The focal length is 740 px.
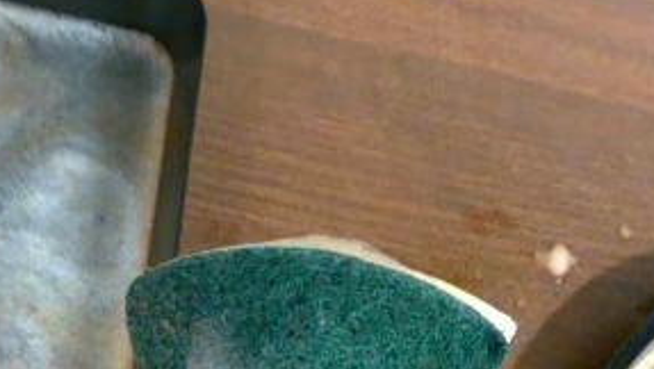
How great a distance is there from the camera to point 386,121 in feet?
1.131

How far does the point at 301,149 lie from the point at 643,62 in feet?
0.709

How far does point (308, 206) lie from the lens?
12.25 inches

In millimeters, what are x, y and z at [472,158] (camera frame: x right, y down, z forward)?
(68, -11, 351)

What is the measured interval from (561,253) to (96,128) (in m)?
0.211

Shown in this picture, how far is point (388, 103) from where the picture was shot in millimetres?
350

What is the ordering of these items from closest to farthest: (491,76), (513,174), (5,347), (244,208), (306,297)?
(306,297) → (5,347) → (244,208) → (513,174) → (491,76)

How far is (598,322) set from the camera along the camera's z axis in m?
0.331

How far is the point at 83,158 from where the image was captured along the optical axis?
282mm

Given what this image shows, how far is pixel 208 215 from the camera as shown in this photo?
0.294 m

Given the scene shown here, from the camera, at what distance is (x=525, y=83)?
15.15 inches

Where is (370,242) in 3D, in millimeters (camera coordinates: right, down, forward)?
(18, 25, 312)

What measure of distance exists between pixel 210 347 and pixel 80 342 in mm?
181

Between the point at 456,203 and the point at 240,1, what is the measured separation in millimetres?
136

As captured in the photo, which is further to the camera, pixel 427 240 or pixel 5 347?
pixel 427 240

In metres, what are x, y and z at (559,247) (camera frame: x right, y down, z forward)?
(0.107, 0.029, 0.343)

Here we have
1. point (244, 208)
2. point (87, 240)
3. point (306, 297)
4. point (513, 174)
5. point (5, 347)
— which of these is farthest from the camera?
point (513, 174)

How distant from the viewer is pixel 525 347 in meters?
0.313

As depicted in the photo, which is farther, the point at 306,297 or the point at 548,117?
the point at 548,117

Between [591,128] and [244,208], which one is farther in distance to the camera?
[591,128]

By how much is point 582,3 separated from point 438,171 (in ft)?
0.511

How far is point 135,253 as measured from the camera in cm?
27.0

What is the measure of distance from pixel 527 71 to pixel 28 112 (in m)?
0.242
